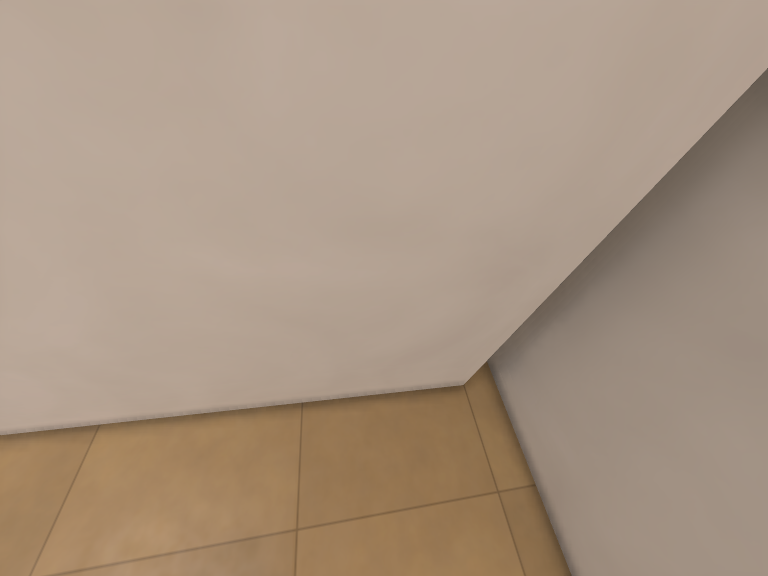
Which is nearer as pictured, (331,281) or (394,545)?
(331,281)

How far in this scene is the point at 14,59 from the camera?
159 millimetres

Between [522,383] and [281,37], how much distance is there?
768mm

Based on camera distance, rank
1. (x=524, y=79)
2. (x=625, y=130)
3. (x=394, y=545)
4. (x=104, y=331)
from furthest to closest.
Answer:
1. (x=394, y=545)
2. (x=104, y=331)
3. (x=625, y=130)
4. (x=524, y=79)

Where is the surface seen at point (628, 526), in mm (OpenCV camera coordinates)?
(397, 388, 442)

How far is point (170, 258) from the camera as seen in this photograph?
0.287 meters

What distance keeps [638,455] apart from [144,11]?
725 mm

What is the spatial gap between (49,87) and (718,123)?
2.063 ft

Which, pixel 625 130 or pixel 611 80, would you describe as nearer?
pixel 611 80

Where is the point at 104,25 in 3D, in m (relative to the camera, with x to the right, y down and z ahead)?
(-0.158, -0.148, 0.154)

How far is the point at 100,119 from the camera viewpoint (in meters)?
0.187

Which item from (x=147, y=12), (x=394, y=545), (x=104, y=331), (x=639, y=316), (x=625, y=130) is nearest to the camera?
(x=147, y=12)

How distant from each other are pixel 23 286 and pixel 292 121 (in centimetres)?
34.7

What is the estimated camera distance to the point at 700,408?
348mm

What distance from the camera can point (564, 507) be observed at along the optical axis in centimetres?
56.8

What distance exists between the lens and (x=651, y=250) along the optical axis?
39.5cm

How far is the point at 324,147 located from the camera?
22.2 cm

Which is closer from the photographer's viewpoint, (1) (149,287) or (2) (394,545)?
(1) (149,287)

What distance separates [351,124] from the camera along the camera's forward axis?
0.693 ft

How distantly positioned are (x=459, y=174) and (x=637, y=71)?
146 millimetres

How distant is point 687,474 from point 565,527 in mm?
324

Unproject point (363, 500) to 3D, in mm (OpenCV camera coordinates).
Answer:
(-45, 464, 594)

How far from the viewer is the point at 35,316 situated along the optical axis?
325 millimetres
